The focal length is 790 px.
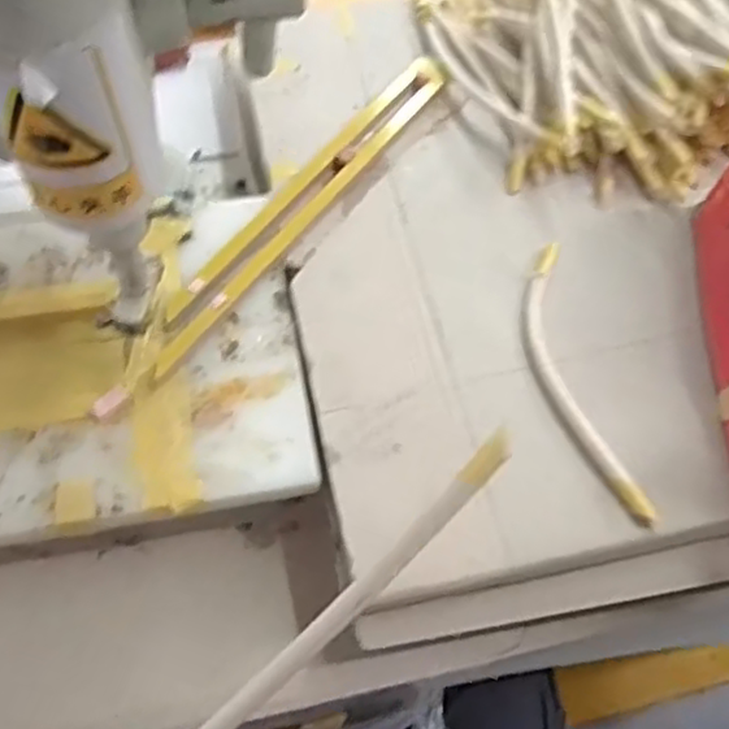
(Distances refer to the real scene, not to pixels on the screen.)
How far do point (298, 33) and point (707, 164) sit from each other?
0.313 m

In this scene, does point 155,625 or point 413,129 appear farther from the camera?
point 413,129

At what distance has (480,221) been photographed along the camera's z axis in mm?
512

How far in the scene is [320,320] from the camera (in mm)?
475

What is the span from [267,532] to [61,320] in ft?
0.570

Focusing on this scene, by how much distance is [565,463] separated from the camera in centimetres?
43.9

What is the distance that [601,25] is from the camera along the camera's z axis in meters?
0.550

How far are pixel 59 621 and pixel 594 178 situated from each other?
0.433 meters

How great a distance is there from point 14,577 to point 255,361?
0.591 ft

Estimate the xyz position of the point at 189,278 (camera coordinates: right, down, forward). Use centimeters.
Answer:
(-10.8, -5.4, 48.0)

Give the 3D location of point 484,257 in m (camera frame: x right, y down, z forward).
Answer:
(0.076, -0.069, 0.500)

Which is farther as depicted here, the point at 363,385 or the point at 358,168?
the point at 358,168

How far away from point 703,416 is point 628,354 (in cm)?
5.4

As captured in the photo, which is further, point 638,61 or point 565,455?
point 638,61

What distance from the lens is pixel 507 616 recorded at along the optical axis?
443 mm

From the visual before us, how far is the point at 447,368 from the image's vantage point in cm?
46.5

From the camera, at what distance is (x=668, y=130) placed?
0.509 metres

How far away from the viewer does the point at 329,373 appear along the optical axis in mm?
459

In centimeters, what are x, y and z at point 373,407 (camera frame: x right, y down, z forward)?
(0.5, 2.3, 45.1)

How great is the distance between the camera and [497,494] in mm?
431

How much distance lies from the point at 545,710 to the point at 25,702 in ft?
1.425
